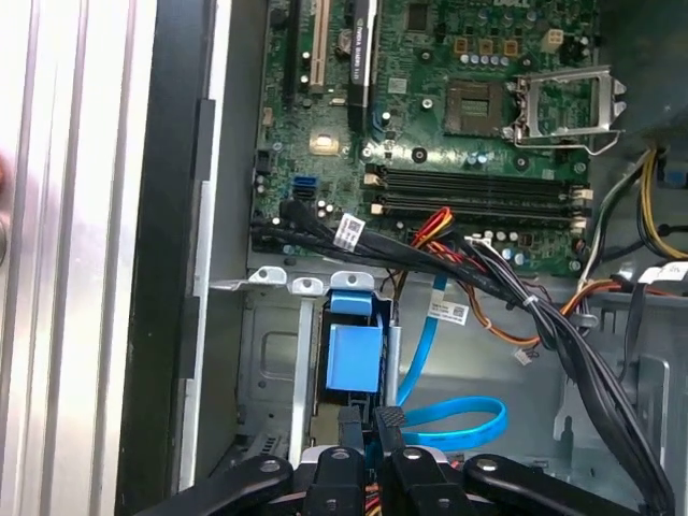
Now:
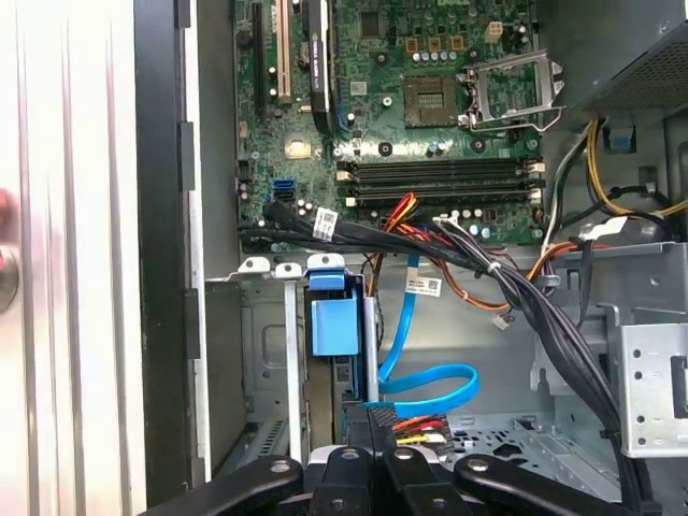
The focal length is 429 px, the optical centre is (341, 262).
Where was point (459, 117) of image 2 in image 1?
[504, 129]
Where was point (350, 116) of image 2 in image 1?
[386, 115]
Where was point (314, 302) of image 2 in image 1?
[334, 326]
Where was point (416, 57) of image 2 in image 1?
[464, 59]
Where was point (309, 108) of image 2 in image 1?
[341, 101]
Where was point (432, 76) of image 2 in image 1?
[479, 82]
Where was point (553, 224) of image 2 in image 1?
[593, 257]
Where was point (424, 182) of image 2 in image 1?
[457, 196]
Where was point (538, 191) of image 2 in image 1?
[582, 221]
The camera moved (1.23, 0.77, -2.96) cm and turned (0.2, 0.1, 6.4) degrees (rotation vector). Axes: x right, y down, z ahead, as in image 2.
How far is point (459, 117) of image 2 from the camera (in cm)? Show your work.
Match in image 1: (504, 129)
Lens distortion: small
With the camera's turn undone = (504, 129) rotated by (-0.2, -0.1, -6.4) degrees = (487, 113)
Disparity in x = 487 − 459 = 28 px
Pixels from centre = 487 − 341 = 146 px
Depth = (focal length × move right − pixels from centre × move ahead) / disparity = (429 × 1.23 − 146 × (-2.96)) / 28 = (527.67 − (-432.16)) / 28 = 959.83 / 28 = 34.3 cm
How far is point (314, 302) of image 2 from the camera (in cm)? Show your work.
Match in image 1: (334, 326)
Lens distortion: small
With the camera's turn undone = (334, 326) rotated by (-0.2, -0.1, -6.4) degrees = (341, 328)
Disparity in x = 341 − 314 = 27 px
Pixels from centre = 341 − 341 = 0 px
Depth = (focal length × move right − pixels from centre × move ahead) / disparity = (429 × 1.23 − 0 × (-2.96)) / 27 = (527.67 − 0) / 27 = 527.67 / 27 = 19.5 cm
